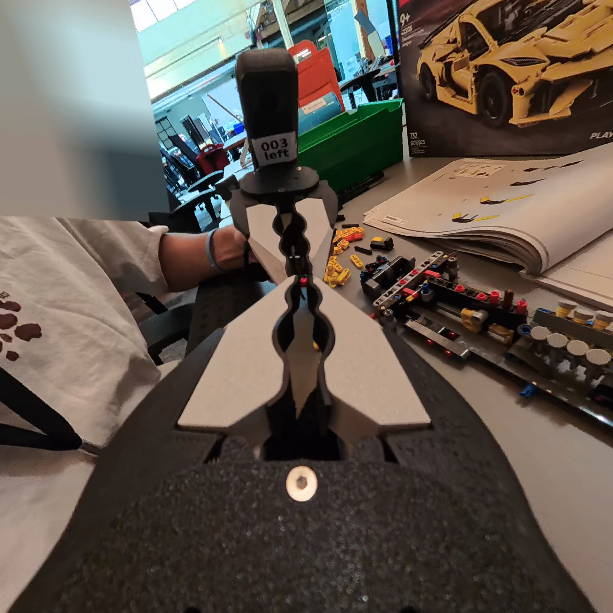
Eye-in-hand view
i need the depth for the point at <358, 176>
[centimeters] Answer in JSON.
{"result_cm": 53.5}
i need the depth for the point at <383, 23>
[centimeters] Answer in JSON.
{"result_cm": 411.1}
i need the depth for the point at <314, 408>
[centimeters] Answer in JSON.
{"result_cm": 20.6}
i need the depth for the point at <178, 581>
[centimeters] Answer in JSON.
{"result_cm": 3.9}
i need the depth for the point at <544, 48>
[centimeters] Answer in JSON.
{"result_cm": 28.9}
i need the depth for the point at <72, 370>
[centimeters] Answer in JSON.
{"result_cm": 21.3}
